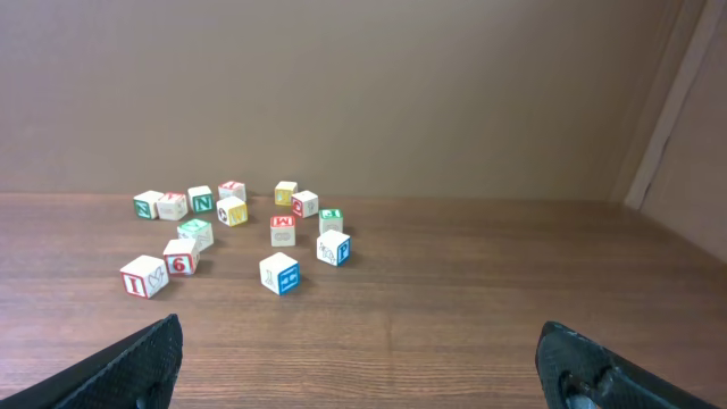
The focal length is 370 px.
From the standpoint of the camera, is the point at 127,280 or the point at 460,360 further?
the point at 127,280

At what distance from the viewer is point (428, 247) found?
503 mm

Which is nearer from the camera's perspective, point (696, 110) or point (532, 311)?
point (532, 311)

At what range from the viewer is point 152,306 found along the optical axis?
1.220 ft

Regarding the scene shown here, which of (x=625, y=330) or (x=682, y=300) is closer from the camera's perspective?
(x=625, y=330)

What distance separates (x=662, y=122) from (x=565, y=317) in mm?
455

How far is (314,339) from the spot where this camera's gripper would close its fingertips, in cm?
26.8

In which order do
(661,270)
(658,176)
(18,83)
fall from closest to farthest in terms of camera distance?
(661,270)
(18,83)
(658,176)

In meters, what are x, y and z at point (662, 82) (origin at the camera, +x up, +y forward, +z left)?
(0.199, 0.598, -0.496)

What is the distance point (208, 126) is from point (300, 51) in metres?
0.187

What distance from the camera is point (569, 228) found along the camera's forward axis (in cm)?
56.8

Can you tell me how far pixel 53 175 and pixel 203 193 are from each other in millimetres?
268

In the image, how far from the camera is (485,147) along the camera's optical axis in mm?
625

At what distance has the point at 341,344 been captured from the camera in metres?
0.338

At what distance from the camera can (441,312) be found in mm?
382

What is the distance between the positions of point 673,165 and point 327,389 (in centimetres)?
65.4

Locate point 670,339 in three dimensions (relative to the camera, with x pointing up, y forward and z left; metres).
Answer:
(-0.135, 0.363, -0.310)

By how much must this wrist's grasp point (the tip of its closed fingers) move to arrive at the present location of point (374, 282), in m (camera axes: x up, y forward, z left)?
(-0.056, 0.331, -0.017)

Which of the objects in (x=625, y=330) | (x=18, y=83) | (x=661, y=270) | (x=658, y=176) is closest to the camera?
(x=625, y=330)

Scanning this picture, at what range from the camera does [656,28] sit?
56.5 cm

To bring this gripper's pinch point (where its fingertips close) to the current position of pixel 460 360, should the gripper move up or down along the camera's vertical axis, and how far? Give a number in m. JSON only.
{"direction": "down", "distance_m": 0.105}

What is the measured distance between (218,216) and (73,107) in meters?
0.279

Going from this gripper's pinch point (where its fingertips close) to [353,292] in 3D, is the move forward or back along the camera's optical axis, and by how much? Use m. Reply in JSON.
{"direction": "forward", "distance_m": 0.312}

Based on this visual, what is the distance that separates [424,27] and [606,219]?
0.428 metres

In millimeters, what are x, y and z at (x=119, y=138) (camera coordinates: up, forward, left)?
(104, 578, 380)

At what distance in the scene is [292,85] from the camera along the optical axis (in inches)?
22.22

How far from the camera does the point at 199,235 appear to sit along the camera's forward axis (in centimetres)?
46.2
